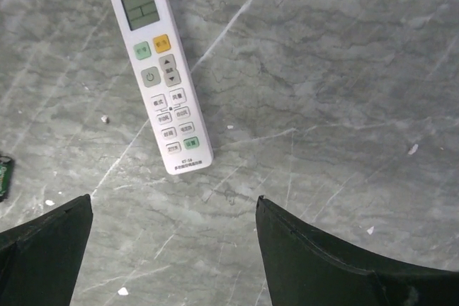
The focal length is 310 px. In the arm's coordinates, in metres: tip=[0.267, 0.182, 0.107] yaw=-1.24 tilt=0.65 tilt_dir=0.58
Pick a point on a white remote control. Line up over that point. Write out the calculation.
White remote control: at (144, 12)
Where the gripper would land: (196, 165)
Offset right in the picture ≈ -0.034 m
Offset up in the picture ≈ 0.103 m
Picture right, in the arm's axes = (cos(yaw), sin(yaw)) = (cos(-1.24), sin(-1.24)) = (0.325, -0.946)
Picture up, in the arm's axes = (-sin(yaw), cos(yaw)) = (0.946, 0.325)
Move = offset right × picture right + offset up × picture up = -0.034 × (0.325, -0.946) + 0.103 × (0.946, 0.325) = (0.086, 0.066) m
New position = tip + move = (0.267, 0.182) + (0.086, 0.066) = (0.353, 0.248) m
Distance to move = √(0.086² + 0.066²) = 0.108 m
Lined up to begin with (within 0.02 m)? 0.108 ≥ 0.02, so no
